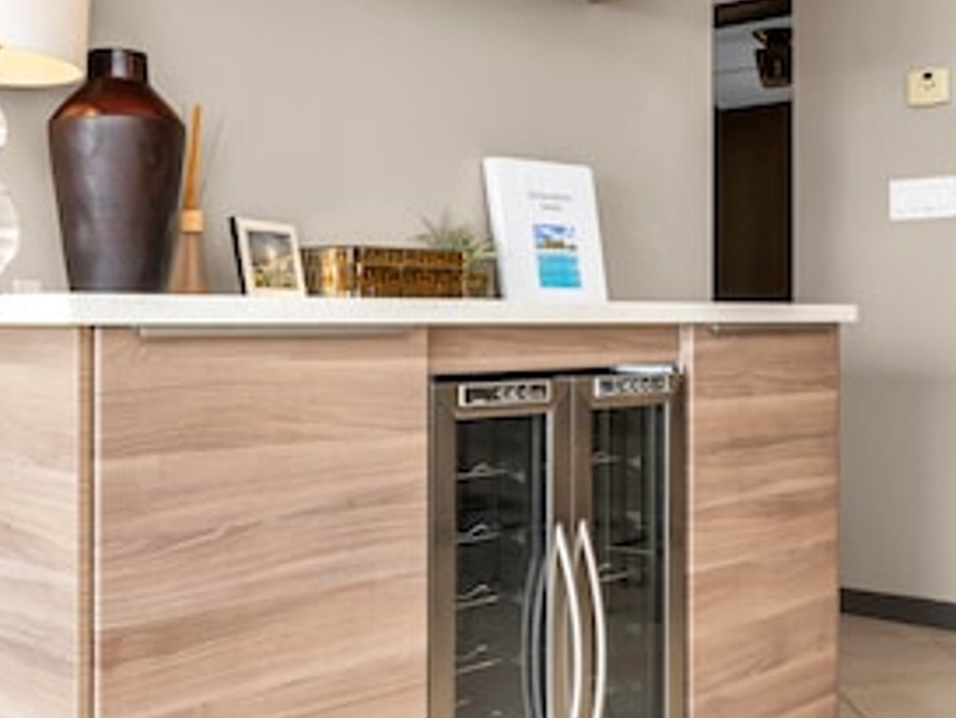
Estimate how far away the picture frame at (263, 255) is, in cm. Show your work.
Edge pixels: (268, 220), (268, 294)
Real size ≈ 12.7 cm
Size in the image = 294 - 220 = 74 px
Focal length ≈ 1310 px
Depth = focal length * real size / size in the image = 1310 * 12.7 / 74 = 224.8 cm
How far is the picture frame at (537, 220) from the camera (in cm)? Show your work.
Edge pixels: (545, 160), (545, 299)
Real size ≈ 30.0 cm
Size in the image = 299 - 160 = 139 px
Depth = focal length * real size / size in the image = 1310 * 30.0 / 139 = 282.7 cm
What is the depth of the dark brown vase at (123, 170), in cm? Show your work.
Edge pixels: (116, 47), (116, 293)
Real size ≈ 35.5 cm
Size in the image = 293 - 47 = 246 px
Depth = focal length * real size / size in the image = 1310 * 35.5 / 246 = 189.0 cm
